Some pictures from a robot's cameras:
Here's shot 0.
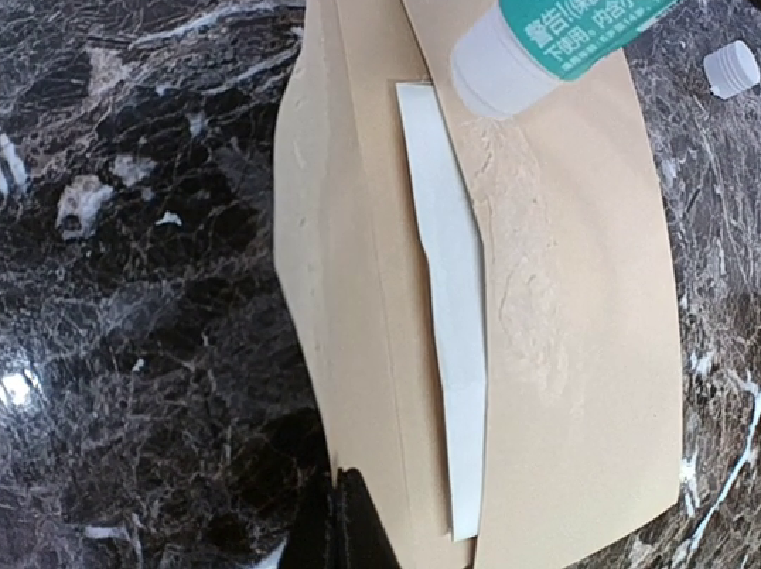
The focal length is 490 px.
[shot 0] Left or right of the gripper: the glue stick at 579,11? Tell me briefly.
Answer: Confirmed: right.
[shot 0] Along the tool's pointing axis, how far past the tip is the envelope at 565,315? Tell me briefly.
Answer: 4.8 centimeters ahead.
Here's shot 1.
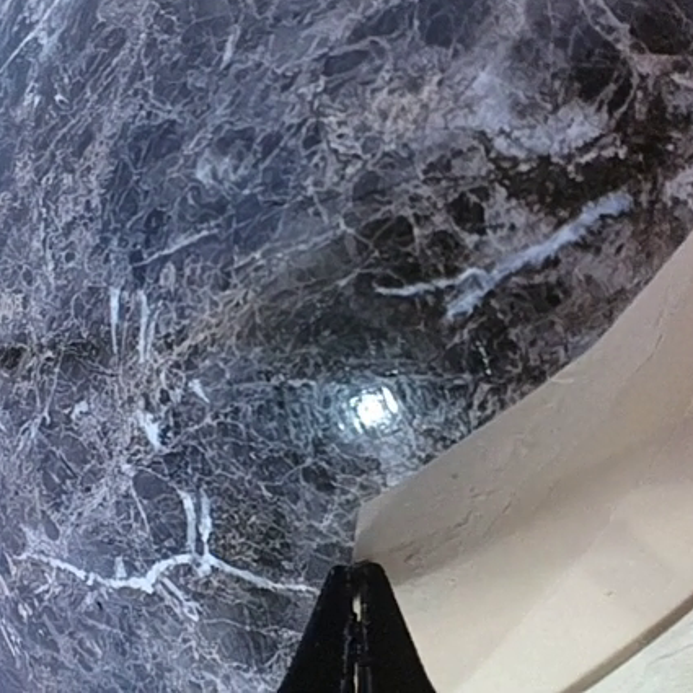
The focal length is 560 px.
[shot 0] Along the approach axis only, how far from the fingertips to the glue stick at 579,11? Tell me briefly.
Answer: 1.6 centimeters in the pointing direction.
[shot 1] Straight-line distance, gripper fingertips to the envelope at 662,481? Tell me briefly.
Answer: Around 6.2 centimeters to the envelope at 662,481.
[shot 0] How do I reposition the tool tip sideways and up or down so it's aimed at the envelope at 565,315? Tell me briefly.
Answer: 6.8 centimeters right and 1.1 centimeters up should do it.
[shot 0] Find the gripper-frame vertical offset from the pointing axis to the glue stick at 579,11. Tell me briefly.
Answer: I'd say 9.3 centimeters up.
